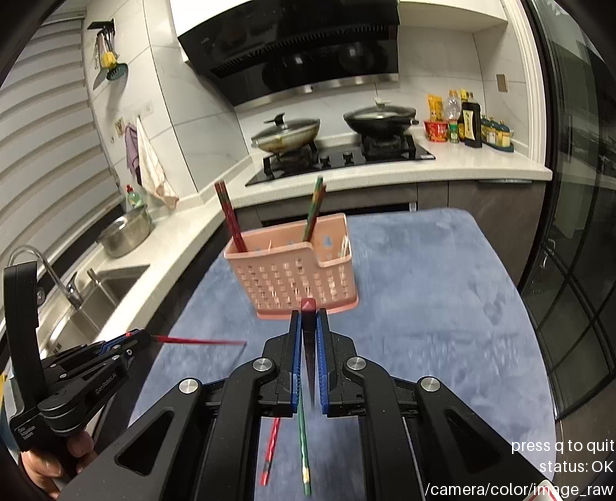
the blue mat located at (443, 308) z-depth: 34.5 centimetres
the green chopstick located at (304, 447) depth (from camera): 23.3 centimetres
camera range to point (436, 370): 27.0 centimetres
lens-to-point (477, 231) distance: 46.7 centimetres
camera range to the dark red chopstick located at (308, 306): 12.3 centimetres
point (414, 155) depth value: 79.7 centimetres
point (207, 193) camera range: 91.6 centimetres
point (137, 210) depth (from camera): 84.2 centimetres
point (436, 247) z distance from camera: 46.4 centimetres
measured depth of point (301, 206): 85.5 centimetres
